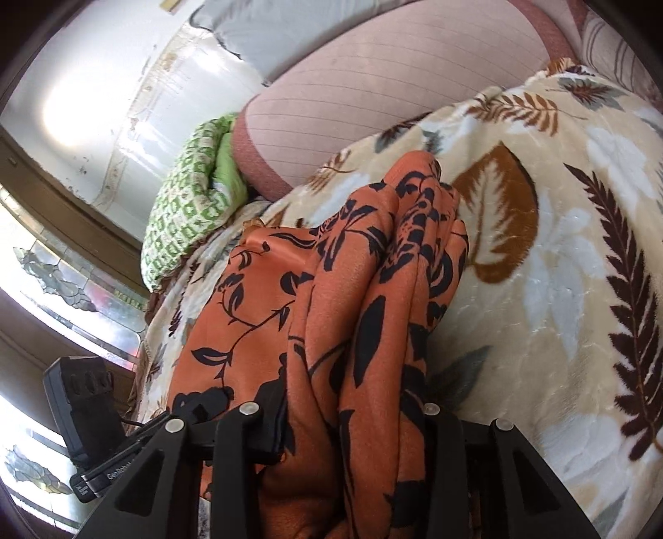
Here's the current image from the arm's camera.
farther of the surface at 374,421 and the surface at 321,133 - The surface at 321,133.
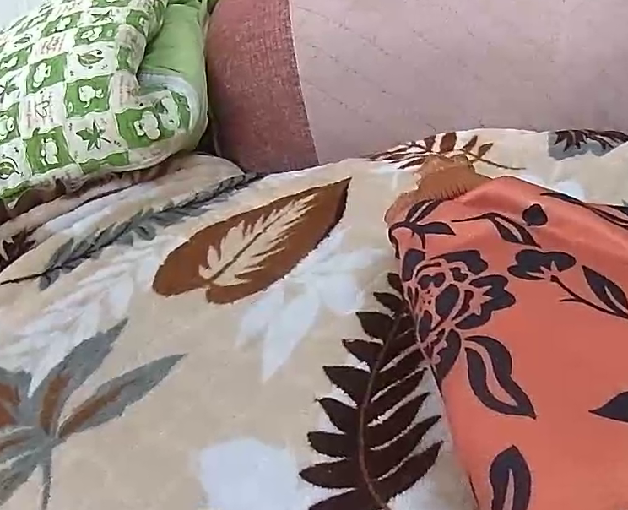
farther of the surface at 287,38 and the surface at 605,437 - The surface at 287,38.
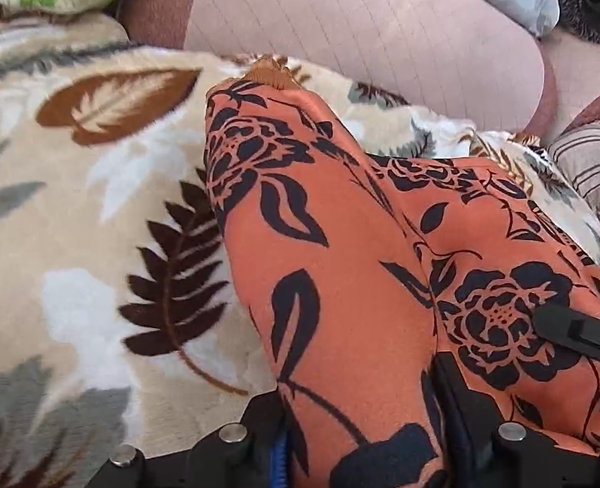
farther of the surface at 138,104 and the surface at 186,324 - The surface at 138,104.
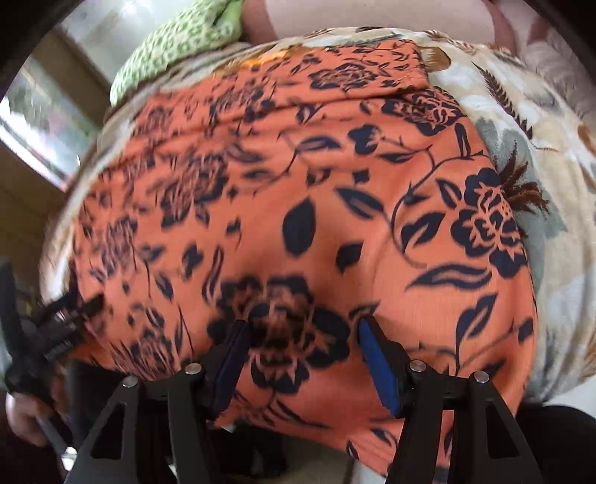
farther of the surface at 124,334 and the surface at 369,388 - The surface at 124,334.
